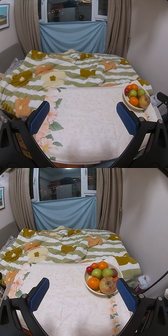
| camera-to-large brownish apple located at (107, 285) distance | 0.276 metres. |
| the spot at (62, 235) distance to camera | 1.160 metres. |
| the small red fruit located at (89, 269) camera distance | 0.386 metres. |
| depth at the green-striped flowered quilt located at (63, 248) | 0.852 metres. |
